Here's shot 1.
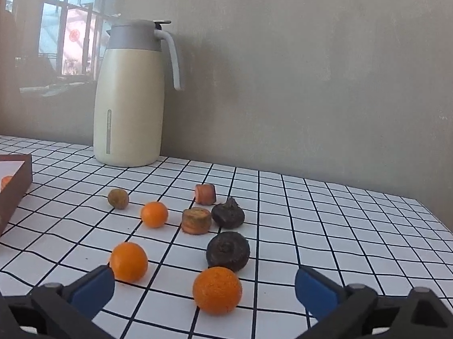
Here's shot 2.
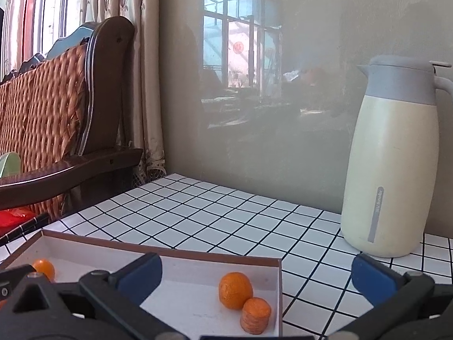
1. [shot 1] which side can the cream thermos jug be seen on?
Left
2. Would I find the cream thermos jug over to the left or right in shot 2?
Right
